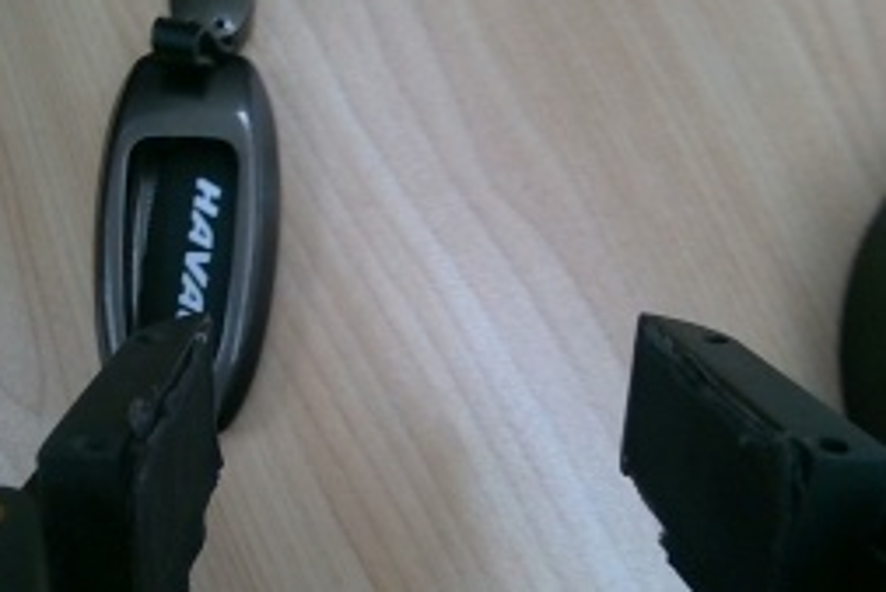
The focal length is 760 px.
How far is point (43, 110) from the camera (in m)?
0.191
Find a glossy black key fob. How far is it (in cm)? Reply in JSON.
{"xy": [190, 176], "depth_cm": 17.2}
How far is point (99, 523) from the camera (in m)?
0.064
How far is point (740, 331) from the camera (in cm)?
18.0
